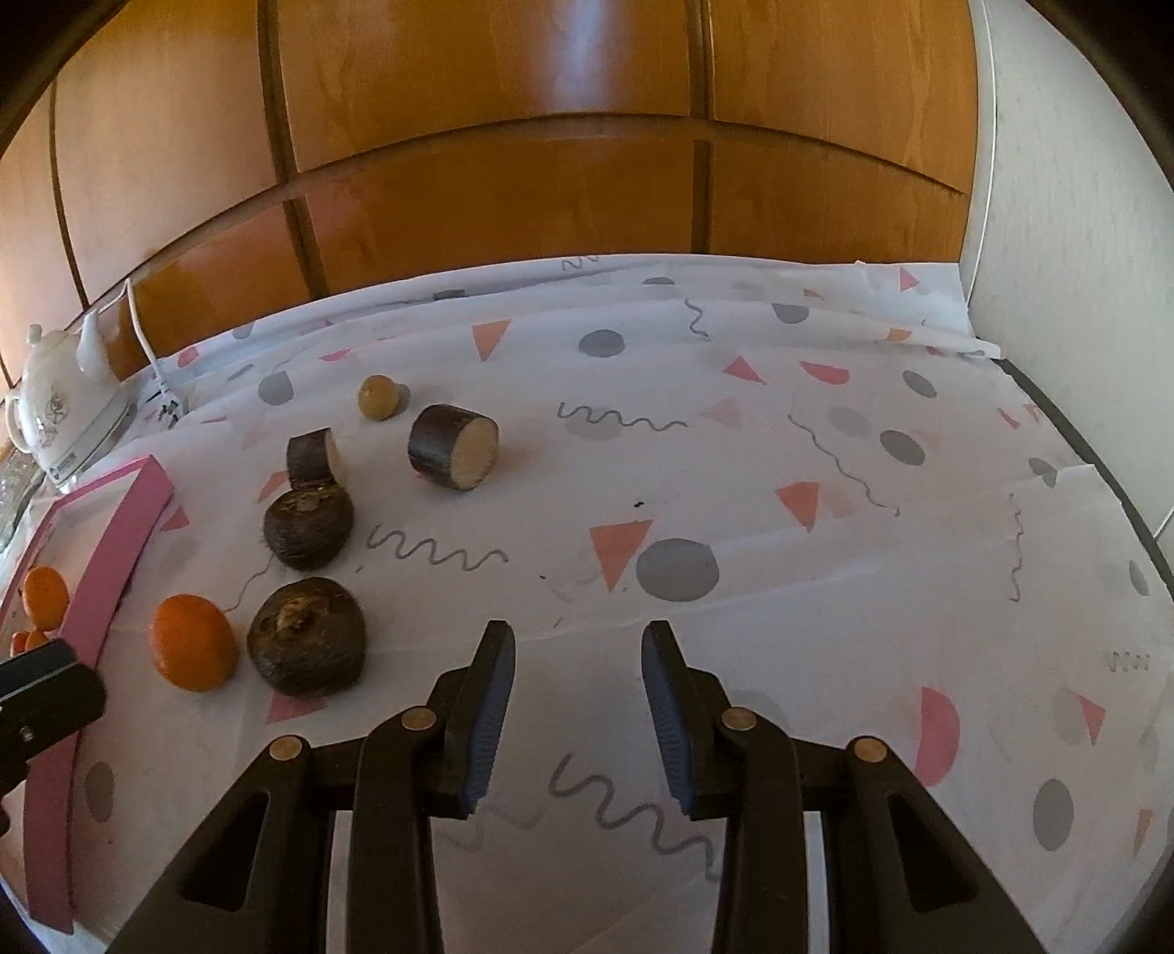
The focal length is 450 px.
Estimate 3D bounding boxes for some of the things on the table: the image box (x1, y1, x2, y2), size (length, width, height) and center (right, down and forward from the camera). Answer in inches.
1. brown sugarcane piece: [246, 577, 366, 696]; [1.7, 1.4, 1.1]; [-3.7, 2.2, 4.9] in

